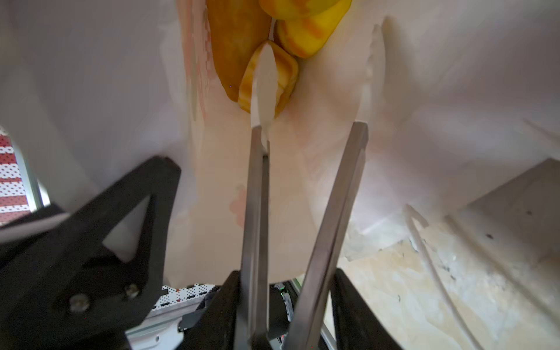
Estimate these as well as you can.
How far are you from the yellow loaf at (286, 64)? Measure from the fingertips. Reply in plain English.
The distance from the fingertips to the yellow loaf at (286, 64) is 21.0cm.

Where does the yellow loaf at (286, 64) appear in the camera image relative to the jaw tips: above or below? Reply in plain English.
The yellow loaf at (286, 64) appears above the jaw tips in the camera image.

